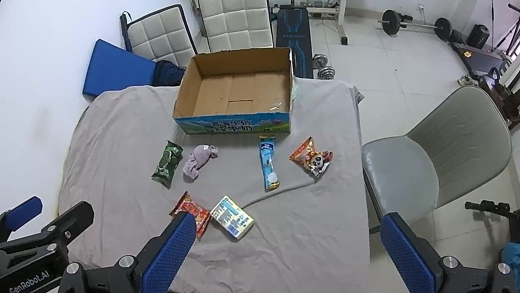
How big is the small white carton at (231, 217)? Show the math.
Actual size ≈ 9.6 cm
Edge pixels: (216, 204), (247, 232)
Size in the image = sqrt((247 - 216)^2 + (232 - 204)^2) = 42 px
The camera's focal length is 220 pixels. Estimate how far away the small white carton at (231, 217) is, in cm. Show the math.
Distance from the camera = focal length * actual size / size in the image = 220 * 9.6 / 42 = 50.3 cm
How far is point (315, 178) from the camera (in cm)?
56.6
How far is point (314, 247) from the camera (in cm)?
48.9
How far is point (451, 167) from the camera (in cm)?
74.0
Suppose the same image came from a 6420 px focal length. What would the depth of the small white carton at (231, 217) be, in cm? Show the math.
Distance from the camera = focal length * actual size / size in the image = 6420 * 9.6 / 42 = 1467.4 cm
